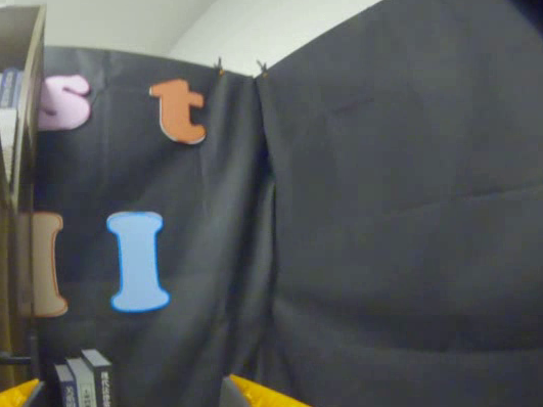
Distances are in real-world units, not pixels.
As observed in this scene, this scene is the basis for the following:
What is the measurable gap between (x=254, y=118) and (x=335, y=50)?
452 mm

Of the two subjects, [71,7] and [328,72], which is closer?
[328,72]

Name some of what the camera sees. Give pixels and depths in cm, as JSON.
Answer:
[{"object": "books", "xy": [88, 405], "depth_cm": 44.6}, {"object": "black cloth wall", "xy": [395, 231], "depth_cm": 84.1}]

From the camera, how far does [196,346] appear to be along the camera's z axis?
85.7 cm

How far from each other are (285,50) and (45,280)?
4.610 feet

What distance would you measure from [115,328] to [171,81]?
980mm

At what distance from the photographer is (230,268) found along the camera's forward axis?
3.176 feet

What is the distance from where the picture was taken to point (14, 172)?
378mm

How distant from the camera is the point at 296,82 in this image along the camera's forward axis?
1.21 metres

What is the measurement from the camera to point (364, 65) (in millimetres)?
983

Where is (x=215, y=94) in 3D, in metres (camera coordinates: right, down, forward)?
(-0.182, -0.477, 1.207)

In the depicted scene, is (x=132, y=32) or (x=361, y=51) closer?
(x=361, y=51)

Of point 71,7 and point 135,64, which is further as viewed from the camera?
point 71,7

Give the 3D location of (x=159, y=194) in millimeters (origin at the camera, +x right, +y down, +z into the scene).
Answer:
(-334, -32, 942)

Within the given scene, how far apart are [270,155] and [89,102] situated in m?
0.67

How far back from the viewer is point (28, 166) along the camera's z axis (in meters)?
0.51

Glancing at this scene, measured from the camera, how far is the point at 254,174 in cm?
113.5

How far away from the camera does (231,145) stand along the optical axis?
1147 mm
